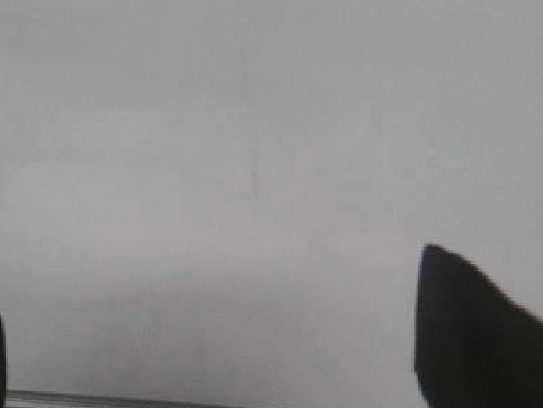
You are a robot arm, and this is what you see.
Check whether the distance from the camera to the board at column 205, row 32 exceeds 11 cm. Yes.
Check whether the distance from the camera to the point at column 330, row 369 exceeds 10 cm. Yes.
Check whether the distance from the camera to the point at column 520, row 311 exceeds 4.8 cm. Yes.
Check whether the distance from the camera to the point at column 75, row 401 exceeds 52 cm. No.
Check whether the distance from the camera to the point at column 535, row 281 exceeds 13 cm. Yes.
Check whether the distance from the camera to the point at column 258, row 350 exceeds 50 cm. No.
